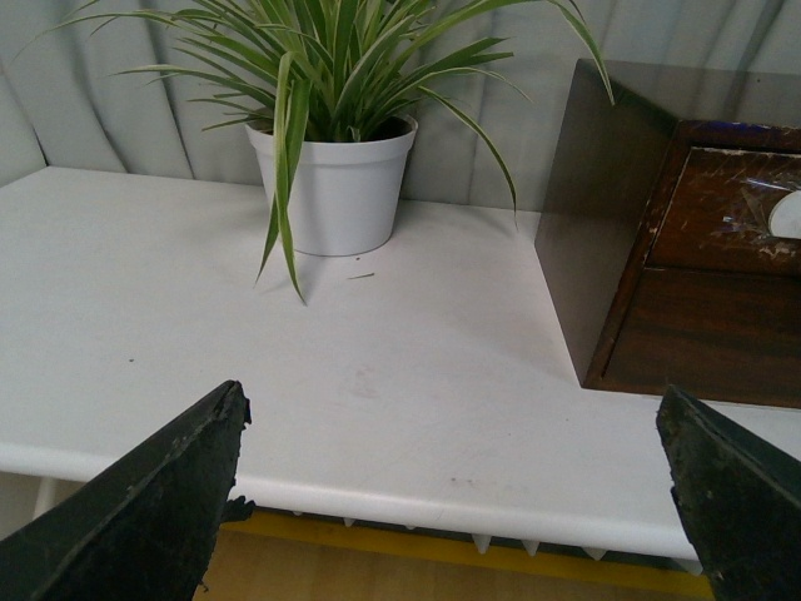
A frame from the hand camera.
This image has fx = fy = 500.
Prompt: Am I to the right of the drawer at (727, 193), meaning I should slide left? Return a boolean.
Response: false

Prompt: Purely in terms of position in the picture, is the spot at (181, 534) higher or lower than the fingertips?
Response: The spot at (181, 534) is lower in the picture.

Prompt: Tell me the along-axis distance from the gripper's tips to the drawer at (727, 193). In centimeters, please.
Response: Along where the gripper points, the separation between its tips and the drawer at (727, 193) is 22.2 centimeters.

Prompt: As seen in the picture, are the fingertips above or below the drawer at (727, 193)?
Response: In the picture, the fingertips are below the drawer at (727, 193).

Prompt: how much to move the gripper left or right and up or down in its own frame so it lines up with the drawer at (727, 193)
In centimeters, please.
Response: The in-plane displacement from the gripper axis to the drawer at (727, 193) amounts to 19.4 centimeters right and 2.2 centimeters down.

